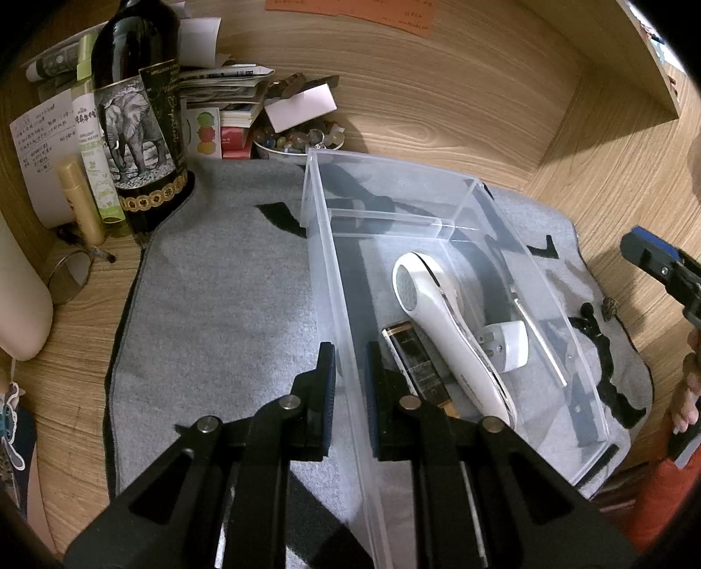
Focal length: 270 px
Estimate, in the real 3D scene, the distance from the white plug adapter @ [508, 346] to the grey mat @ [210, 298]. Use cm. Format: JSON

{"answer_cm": 21.4}

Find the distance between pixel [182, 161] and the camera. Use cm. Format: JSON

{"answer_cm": 17.2}

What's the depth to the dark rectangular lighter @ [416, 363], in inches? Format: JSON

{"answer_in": 6.6}

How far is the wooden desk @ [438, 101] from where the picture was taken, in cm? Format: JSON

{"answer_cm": 31.2}

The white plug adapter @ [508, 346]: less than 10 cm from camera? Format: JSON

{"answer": false}

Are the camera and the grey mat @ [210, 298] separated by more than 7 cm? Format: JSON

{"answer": true}

